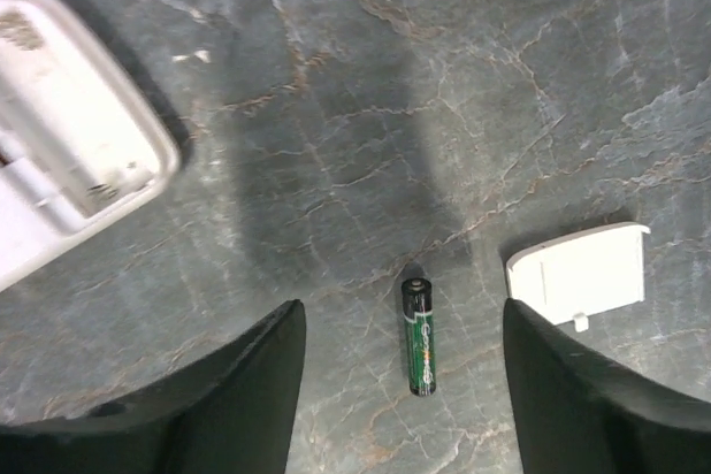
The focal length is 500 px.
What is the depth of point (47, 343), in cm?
15.5
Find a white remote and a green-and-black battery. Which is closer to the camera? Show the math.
White remote: at (29, 146), depth ≈ 12.0 cm
Green-and-black battery: at (418, 335), depth ≈ 16.9 cm
Depths: 12.0 < 16.9
Closer: white remote
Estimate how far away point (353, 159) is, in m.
0.148
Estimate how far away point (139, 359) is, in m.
0.162
